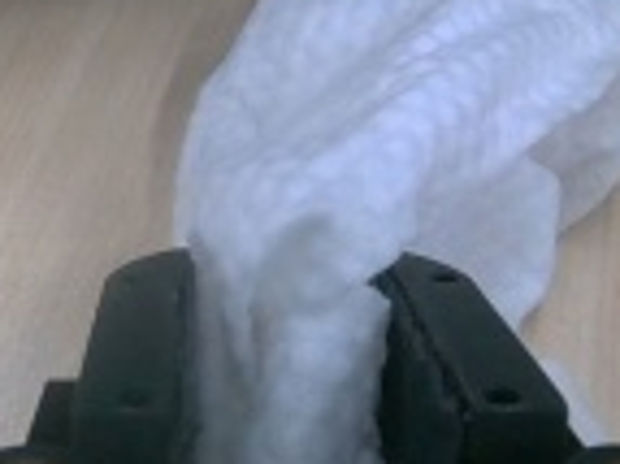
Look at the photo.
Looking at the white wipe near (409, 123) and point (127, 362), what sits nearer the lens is point (127, 362).
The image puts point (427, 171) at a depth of 4.0 in.
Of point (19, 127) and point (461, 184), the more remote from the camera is point (19, 127).
